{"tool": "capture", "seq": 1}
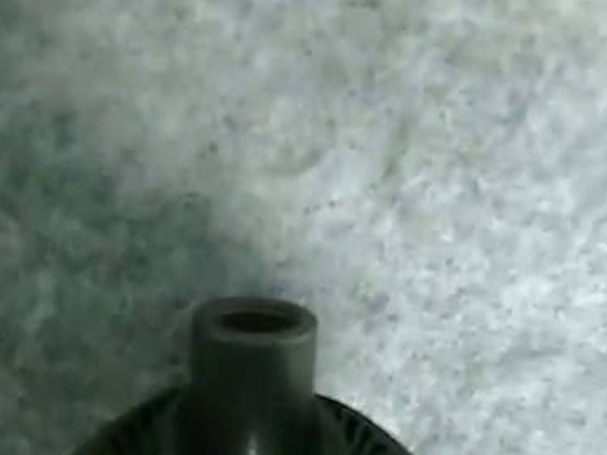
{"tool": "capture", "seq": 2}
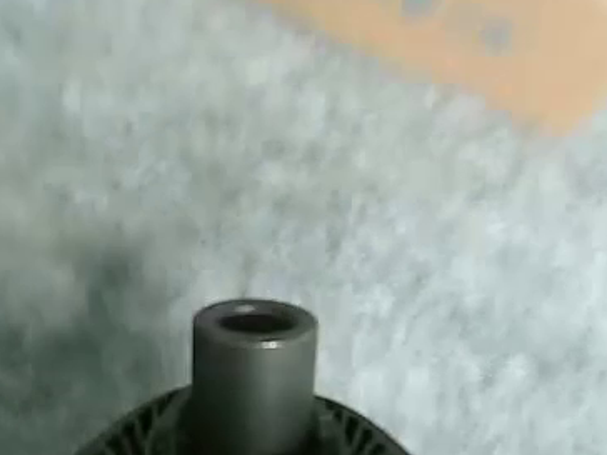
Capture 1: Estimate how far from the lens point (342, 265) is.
around 13 cm
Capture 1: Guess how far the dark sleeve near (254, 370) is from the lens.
around 10 cm
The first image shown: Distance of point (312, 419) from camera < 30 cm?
yep
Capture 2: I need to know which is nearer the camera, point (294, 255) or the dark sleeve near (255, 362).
the dark sleeve near (255, 362)
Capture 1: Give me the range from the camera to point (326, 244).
around 13 cm
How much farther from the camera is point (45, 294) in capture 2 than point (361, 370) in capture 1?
3 cm
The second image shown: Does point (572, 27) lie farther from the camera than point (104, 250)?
yep
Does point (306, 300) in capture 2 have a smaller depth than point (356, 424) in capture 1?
nope
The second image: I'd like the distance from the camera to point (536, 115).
around 22 cm
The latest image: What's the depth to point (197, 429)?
around 11 cm
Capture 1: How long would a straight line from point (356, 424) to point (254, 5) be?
around 8 cm
